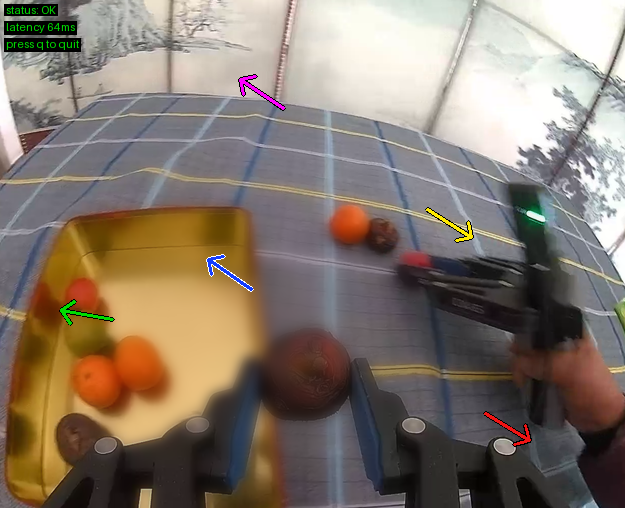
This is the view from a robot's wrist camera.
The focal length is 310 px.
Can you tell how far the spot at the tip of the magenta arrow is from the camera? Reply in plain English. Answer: Seen from the camera, the spot at the tip of the magenta arrow lies at a depth of 87.5 centimeters.
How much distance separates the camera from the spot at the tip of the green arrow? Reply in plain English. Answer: The camera sees the spot at the tip of the green arrow at a depth of 19.8 centimeters.
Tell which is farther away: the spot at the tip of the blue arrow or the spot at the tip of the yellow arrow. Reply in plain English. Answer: Seen from the camera, of the spot at the tip of the blue arrow and the spot at the tip of the yellow arrow the further one is the spot at the tip of the yellow arrow.
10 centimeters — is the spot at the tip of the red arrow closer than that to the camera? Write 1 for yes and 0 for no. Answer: 0
